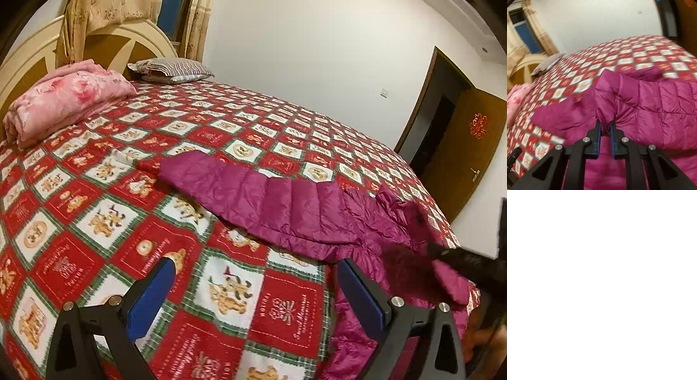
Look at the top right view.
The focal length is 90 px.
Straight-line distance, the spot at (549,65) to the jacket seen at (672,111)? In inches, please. 56.5 inches
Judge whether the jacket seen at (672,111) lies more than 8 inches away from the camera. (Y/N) N
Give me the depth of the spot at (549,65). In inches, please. 44.3 inches
